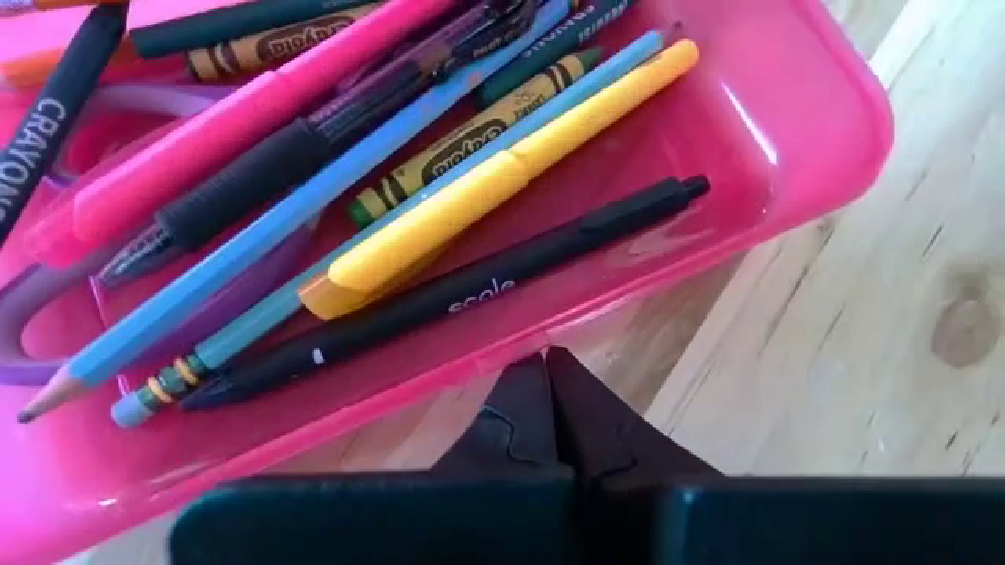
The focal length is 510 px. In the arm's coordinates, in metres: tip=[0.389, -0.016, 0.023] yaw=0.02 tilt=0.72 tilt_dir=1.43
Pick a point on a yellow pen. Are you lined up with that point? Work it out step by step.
Yellow pen: at (503, 164)
Where the gripper would land, going straight down: (532, 392)
Gap right in the picture ≈ -0.012 m
Gap up in the picture ≈ 0.049 m
Picture right, in the arm's axes = (cos(yaw), sin(yaw)) = (cos(0.02), sin(0.02)) = (1.000, 0.020)
Picture up, in the arm's axes = (-sin(yaw), cos(yaw)) = (-0.020, 1.000)
Move = gap right × picture right + gap up × picture up = -0.012 × (1.000, 0.020) + 0.049 × (-0.020, 1.000) = (-0.013, 0.049) m
Goal = tip + move = (0.389, -0.016) + (-0.013, 0.049) = (0.376, 0.033) m
Length of the move = √((-0.013)² + 0.049²) = 0.051 m
Lined up (within 0.02 m)? 0.051 ≥ 0.02, so no
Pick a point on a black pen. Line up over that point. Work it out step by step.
Black pen: at (473, 291)
Where the gripper would land, going straight down: (532, 392)
Gap right in the picture ≈ -0.018 m
Gap up in the picture ≈ 0.021 m
Picture right, in the arm's axes = (cos(yaw), sin(yaw)) = (cos(0.02), sin(0.02)) = (1.000, 0.020)
Picture up, in the arm's axes = (-sin(yaw), cos(yaw)) = (-0.020, 1.000)
Move = gap right × picture right + gap up × picture up = -0.018 × (1.000, 0.020) + 0.021 × (-0.020, 1.000) = (-0.018, 0.021) m
Goal = tip + move = (0.389, -0.016) + (-0.018, 0.021) = (0.371, 0.005) m
Length of the move = √((-0.018)² + 0.021²) = 0.028 m
Already lined up (within 0.02 m)? 0.028 ≥ 0.02, so no
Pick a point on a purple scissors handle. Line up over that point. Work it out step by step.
Purple scissors handle: at (32, 298)
Where the gripper would land, going straight down: (532, 392)
Gap right in the picture ≈ -0.113 m
Gap up in the picture ≈ 0.015 m
Picture right, in the arm's axes = (cos(yaw), sin(yaw)) = (cos(0.02), sin(0.02)) = (1.000, 0.020)
Picture up, in the arm's axes = (-sin(yaw), cos(yaw)) = (-0.020, 1.000)
Move = gap right × picture right + gap up × picture up = -0.113 × (1.000, 0.020) + 0.015 × (-0.020, 1.000) = (-0.113, 0.013) m
Goal = tip + move = (0.389, -0.016) + (-0.113, 0.013) = (0.276, -0.003) m
Length of the move = √((-0.113)² + 0.013²) = 0.114 m
Already lined up (within 0.02 m)? 0.114 ≥ 0.02, so no
